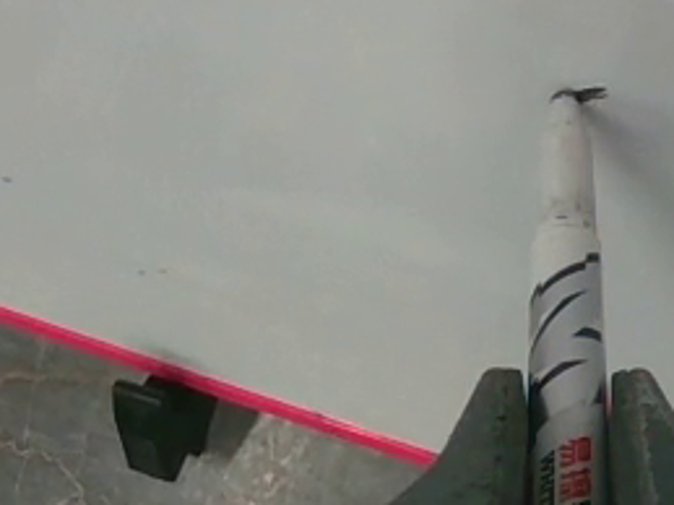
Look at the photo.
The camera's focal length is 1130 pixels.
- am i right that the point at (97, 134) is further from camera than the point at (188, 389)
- No
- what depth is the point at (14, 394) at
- Depth: 0.332 m.
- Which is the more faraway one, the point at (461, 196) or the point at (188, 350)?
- Looks like the point at (188, 350).
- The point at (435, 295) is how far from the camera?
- Roughly 0.226 m.
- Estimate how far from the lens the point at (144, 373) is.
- Depth: 0.319 m.
